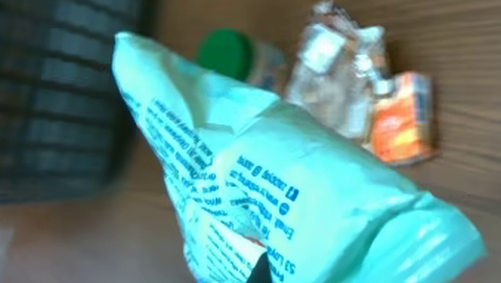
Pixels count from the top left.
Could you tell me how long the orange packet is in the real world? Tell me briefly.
Looks like 3.0in.

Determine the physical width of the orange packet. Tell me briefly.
It measures about 2.0in.

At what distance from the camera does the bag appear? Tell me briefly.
Roughly 3.1in from the viewpoint.

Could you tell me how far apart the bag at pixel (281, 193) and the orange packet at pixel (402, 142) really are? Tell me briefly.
~13.0in

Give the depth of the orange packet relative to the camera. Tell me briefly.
It's about 15.8in away.

